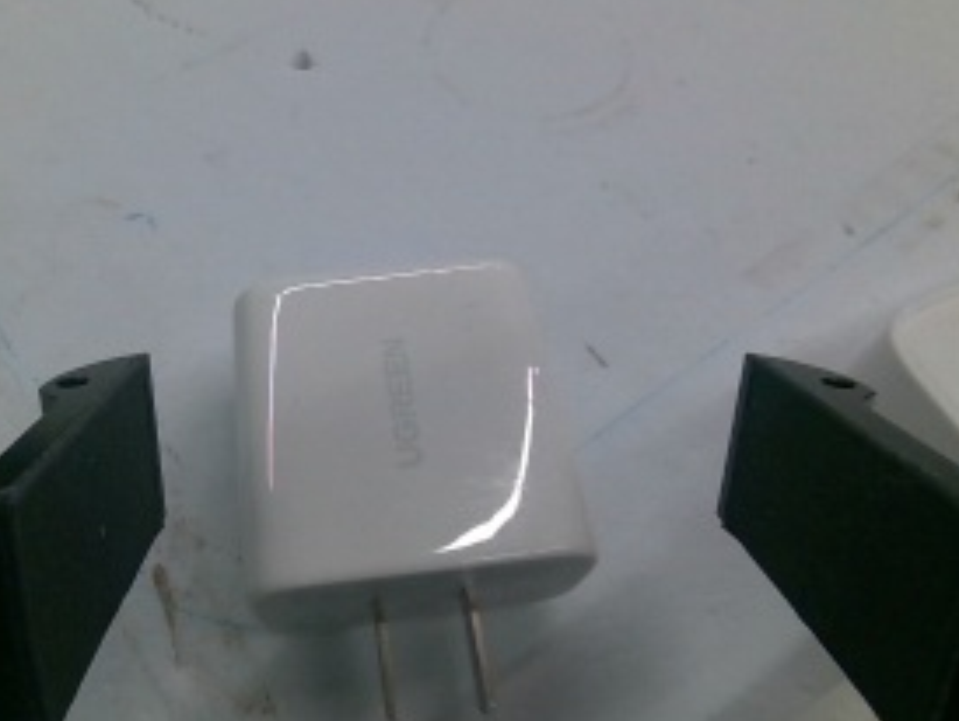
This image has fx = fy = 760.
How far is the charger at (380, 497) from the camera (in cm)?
10.3
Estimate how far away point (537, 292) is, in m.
0.150
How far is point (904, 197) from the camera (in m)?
0.162
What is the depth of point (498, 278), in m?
0.118
